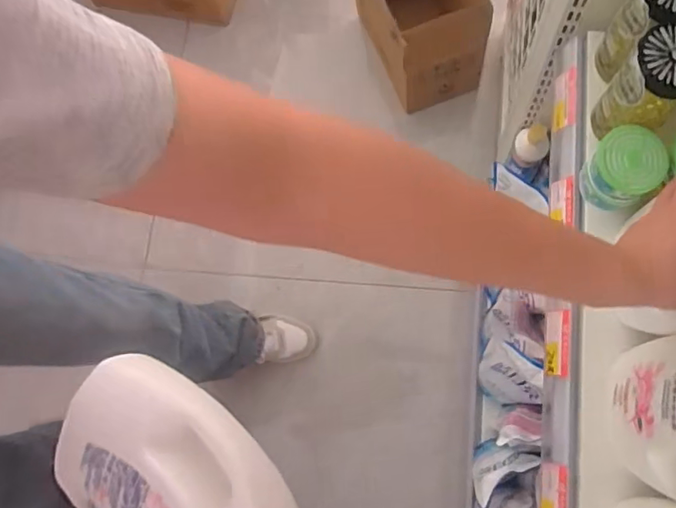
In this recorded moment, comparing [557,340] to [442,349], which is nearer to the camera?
[557,340]

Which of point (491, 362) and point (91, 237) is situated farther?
point (91, 237)

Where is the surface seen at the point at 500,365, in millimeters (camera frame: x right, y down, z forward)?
(271, 186, 850)

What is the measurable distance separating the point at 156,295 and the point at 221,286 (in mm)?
360

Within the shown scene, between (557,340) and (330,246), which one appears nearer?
(330,246)

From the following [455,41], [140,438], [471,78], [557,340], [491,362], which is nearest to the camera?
[140,438]

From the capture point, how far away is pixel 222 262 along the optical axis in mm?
1215

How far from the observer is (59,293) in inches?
26.04

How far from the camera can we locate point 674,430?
37.1cm

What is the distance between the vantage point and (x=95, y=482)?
1.336 feet

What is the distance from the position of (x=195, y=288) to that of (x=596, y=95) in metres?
0.929

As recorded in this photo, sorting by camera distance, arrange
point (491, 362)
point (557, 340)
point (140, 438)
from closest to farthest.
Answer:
point (140, 438), point (557, 340), point (491, 362)

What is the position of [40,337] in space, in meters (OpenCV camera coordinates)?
(-0.330, 0.097, 0.672)

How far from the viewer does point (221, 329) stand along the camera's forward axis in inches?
43.74

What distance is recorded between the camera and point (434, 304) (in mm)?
1215

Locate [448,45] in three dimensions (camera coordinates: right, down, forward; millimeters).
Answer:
(232, -423, 1085)

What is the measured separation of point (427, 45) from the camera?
109.6 centimetres

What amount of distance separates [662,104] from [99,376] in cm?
54.2

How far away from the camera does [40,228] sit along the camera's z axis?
1110 millimetres

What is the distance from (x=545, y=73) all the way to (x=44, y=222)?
0.933 meters

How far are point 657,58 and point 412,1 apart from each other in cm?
104.5

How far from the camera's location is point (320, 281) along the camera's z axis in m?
1.238

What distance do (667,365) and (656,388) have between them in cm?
2.3
